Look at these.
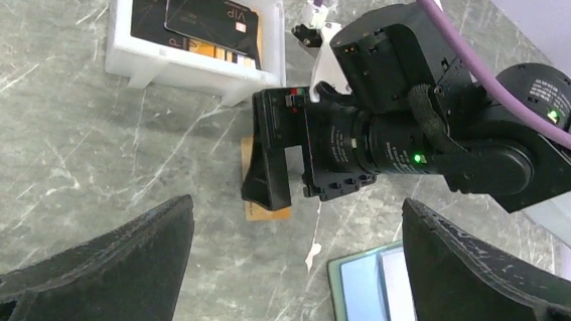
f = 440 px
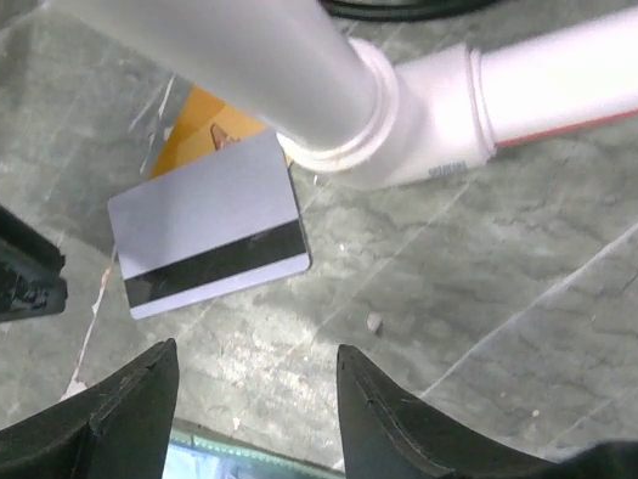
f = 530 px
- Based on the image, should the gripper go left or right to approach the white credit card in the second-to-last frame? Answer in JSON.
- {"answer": "right"}
